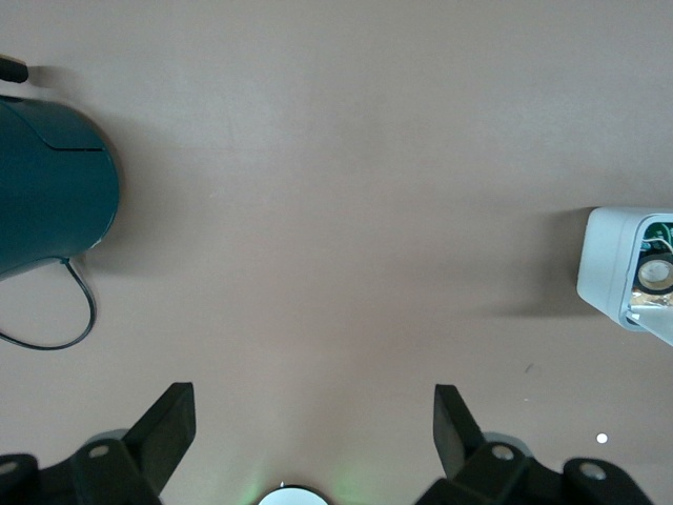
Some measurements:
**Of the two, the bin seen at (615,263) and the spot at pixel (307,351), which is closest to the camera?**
the bin seen at (615,263)

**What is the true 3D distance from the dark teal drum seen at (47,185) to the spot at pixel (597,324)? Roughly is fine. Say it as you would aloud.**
seventy-eight centimetres

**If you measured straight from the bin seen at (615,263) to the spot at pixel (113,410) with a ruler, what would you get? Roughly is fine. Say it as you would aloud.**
eighty-two centimetres

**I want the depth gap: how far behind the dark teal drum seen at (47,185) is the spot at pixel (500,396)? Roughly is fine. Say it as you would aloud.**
twenty-one centimetres

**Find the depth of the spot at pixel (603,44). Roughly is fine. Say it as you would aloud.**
fifty-four centimetres

